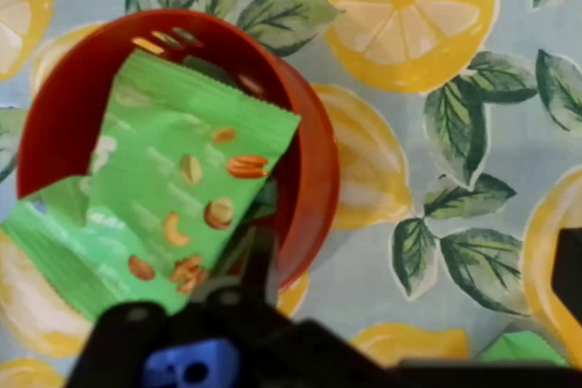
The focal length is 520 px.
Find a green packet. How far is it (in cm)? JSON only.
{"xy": [123, 229], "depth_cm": 18.3}
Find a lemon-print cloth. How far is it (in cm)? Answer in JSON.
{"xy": [532, 63], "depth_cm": 22.7}
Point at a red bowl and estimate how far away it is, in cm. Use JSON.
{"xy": [61, 132], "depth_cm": 20.3}
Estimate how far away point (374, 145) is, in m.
0.244
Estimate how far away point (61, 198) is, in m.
0.190
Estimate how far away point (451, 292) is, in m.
0.234
